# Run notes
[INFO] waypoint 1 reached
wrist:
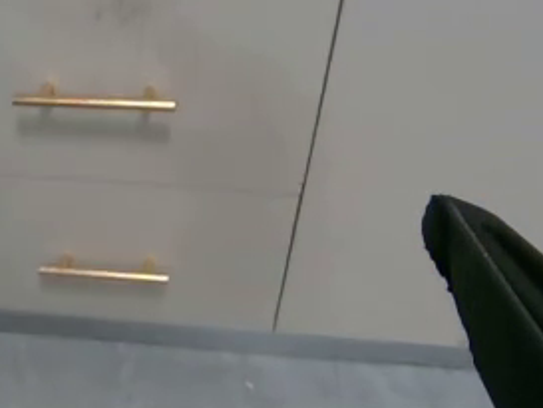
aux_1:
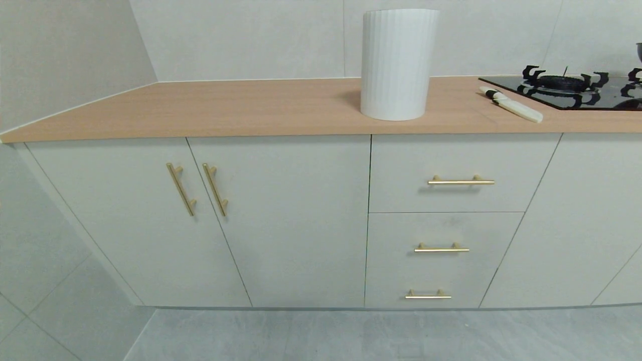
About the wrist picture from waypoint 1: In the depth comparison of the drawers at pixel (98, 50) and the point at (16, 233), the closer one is the drawers at pixel (98, 50).
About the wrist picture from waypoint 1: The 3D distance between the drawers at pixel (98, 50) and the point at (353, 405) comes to 22 inches.
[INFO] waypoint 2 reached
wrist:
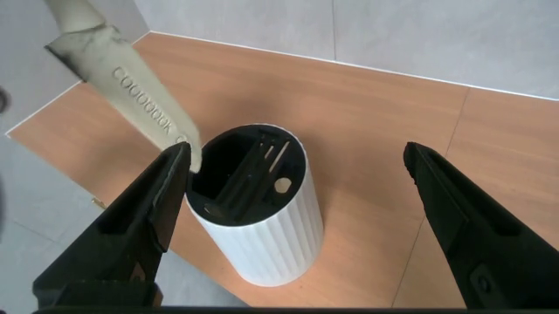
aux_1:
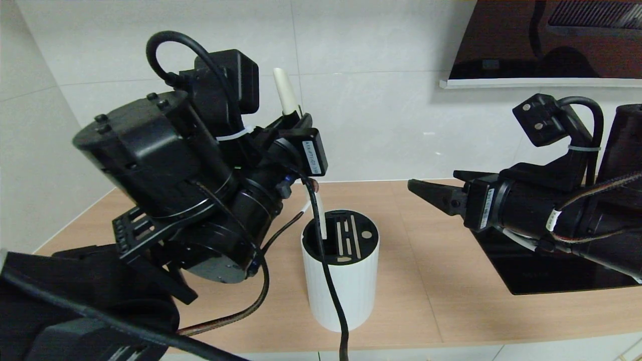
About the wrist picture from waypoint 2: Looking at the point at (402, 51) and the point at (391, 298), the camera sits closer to the point at (391, 298).
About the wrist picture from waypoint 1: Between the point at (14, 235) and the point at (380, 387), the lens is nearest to the point at (14, 235).
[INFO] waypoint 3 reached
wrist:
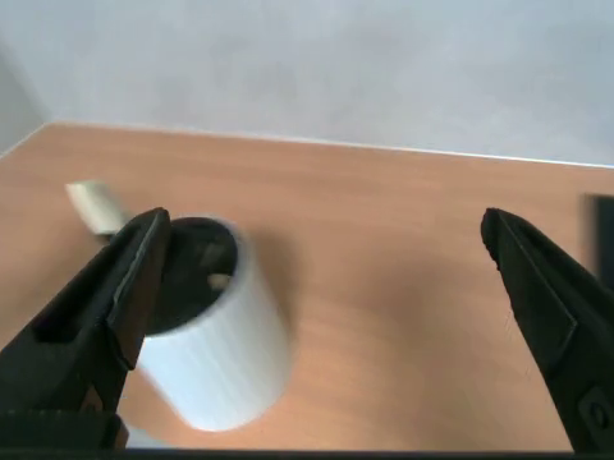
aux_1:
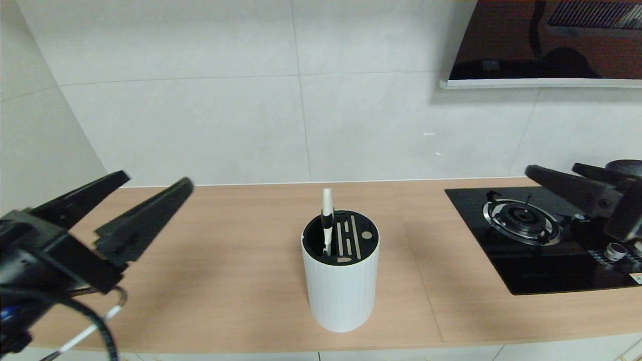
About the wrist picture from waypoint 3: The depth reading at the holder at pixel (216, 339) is 14 inches.
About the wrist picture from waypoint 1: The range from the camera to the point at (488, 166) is 28 inches.
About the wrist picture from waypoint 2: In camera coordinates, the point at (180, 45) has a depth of 40 inches.
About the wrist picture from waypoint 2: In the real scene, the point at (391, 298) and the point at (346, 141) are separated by 12 inches, point to point.
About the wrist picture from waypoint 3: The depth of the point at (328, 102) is 30 inches.
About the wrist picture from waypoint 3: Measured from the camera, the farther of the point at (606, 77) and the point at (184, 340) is the point at (606, 77).
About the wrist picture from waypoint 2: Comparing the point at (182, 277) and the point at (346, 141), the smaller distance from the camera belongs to the point at (346, 141).
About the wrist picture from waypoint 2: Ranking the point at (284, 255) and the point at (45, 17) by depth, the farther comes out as the point at (45, 17).
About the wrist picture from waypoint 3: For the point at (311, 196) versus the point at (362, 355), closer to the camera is the point at (362, 355).
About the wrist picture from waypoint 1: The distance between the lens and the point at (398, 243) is 30 inches.
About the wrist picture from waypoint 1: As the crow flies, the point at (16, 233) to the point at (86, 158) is 6 inches.
